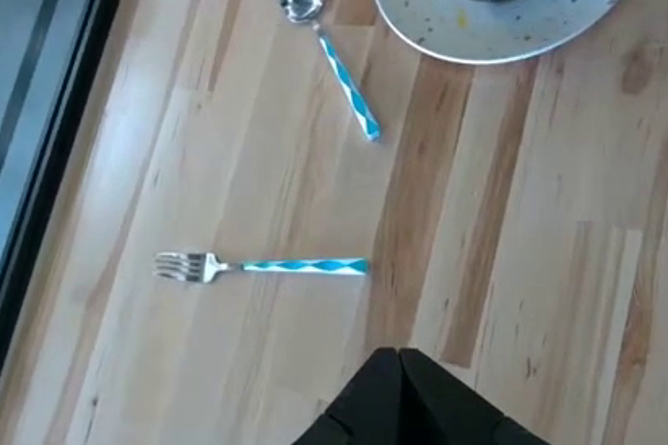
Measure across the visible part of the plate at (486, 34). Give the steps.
True span ≈ 14.9 cm
Edges: (389, 25), (590, 25)
Apparent span = 590 − 389 = 201 px
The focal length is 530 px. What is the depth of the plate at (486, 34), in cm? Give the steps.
Distance from the camera = focal length × true span ÷ apparent span = 530 × 14.9 ÷ 201 = 39.3 cm
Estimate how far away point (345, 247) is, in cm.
40.0
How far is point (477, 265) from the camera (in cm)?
36.8
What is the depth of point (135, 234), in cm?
46.1
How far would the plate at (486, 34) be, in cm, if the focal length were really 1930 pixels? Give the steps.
Distance from the camera = focal length × true span ÷ apparent span = 1930 × 14.9 ÷ 201 = 143.1 cm
